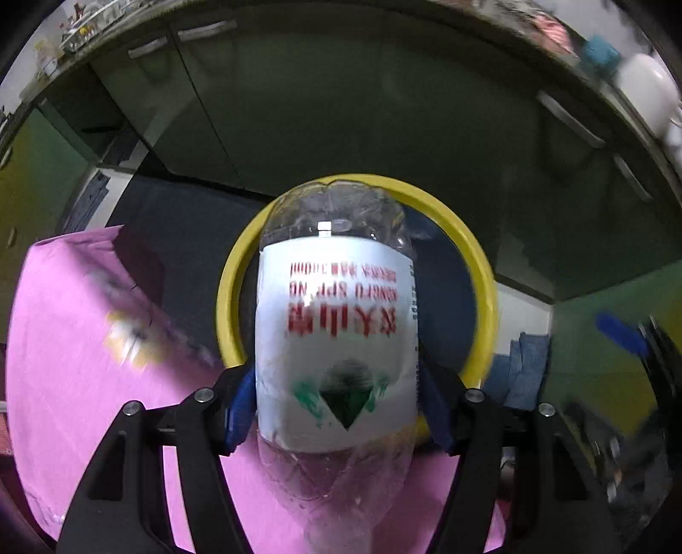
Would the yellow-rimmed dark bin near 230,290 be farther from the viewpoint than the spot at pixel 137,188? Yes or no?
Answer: no
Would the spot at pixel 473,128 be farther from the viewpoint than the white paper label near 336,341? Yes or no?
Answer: yes
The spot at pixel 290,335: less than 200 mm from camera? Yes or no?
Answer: yes
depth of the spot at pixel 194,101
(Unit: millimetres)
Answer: Depth: 458 mm.
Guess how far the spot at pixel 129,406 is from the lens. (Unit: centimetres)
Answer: Close to 6.1 cm.
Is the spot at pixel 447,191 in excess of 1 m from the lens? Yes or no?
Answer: no
